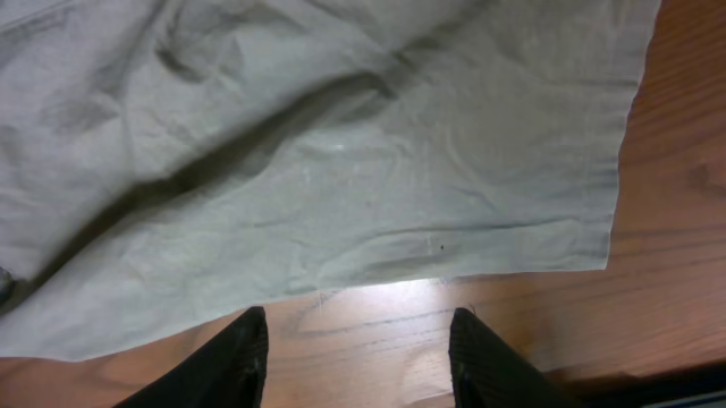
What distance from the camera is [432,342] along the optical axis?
1.013 ft

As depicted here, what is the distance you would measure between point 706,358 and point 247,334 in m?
0.413

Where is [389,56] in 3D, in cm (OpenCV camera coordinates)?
(1.7, -8.4, 21.1)

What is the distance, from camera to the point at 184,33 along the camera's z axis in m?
0.205

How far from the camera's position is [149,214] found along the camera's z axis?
0.694 ft

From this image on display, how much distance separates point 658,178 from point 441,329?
0.615ft

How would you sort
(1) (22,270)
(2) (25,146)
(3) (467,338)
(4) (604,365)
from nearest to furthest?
(3) (467,338), (2) (25,146), (1) (22,270), (4) (604,365)

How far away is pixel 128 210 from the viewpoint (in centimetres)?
25.1

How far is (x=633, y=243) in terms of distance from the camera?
264mm

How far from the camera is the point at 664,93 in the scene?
0.219 meters

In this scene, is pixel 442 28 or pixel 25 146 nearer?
pixel 442 28

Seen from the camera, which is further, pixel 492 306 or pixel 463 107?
pixel 492 306

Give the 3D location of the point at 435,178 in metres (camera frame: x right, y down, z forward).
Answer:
(0.050, -0.016, 0.243)

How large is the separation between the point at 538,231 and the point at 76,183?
319 mm

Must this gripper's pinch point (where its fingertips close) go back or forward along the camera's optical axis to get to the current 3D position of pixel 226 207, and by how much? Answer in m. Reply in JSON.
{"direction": "forward", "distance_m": 0.113}

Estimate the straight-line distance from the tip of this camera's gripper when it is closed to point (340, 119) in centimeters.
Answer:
14.5

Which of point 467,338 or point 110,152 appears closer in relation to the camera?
point 467,338

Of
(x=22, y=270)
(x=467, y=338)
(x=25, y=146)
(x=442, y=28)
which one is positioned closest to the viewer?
(x=467, y=338)

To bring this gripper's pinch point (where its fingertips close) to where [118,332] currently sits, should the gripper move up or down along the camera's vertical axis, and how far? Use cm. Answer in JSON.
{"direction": "down", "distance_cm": 5.0}

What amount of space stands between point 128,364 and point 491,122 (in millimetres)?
356

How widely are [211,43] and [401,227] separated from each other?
16.4 centimetres

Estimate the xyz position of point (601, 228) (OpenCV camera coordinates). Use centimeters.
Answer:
(17.1, 1.8, 25.9)

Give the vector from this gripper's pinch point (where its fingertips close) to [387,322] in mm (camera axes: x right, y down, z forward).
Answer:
(23, 63, 204)

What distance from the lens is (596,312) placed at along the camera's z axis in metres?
0.293

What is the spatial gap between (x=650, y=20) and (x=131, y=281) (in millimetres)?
335

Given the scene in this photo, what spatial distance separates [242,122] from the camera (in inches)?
8.96

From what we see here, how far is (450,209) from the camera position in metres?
0.253
